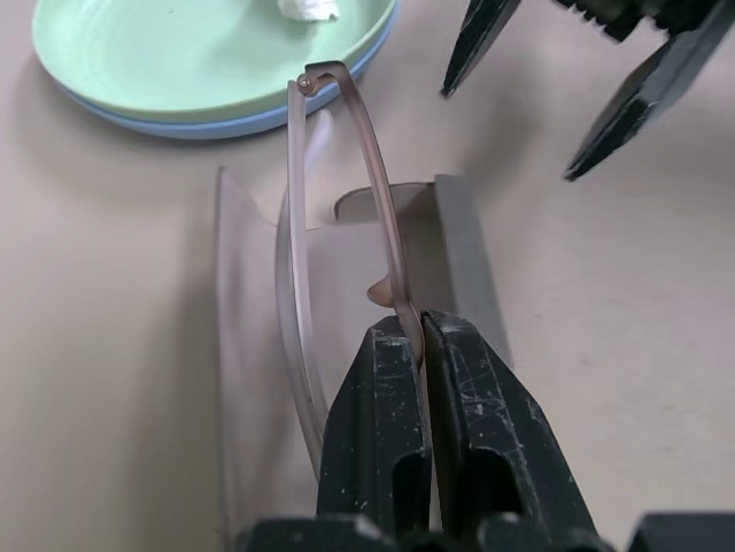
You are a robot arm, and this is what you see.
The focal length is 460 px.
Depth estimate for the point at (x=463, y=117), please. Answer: 22.9 cm.
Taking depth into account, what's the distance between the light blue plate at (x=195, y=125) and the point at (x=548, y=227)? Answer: 16.8 cm.
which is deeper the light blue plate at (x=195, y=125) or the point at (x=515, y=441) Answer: The light blue plate at (x=195, y=125).
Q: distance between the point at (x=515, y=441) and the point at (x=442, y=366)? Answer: 1.7 cm.
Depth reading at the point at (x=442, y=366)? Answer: 7.6 cm.
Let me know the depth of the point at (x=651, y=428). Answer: 16.8 cm.
